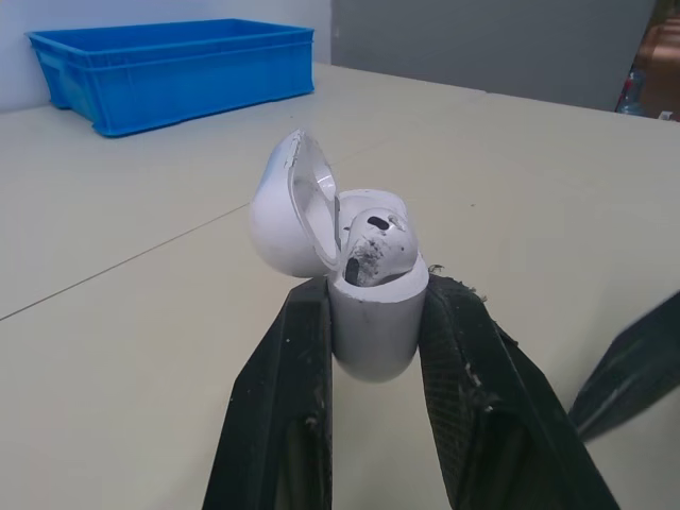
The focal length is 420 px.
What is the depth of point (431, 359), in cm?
7.7
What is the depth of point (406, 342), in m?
0.083
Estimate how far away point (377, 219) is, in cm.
7.9
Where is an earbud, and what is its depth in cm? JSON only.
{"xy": [380, 249], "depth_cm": 7.6}
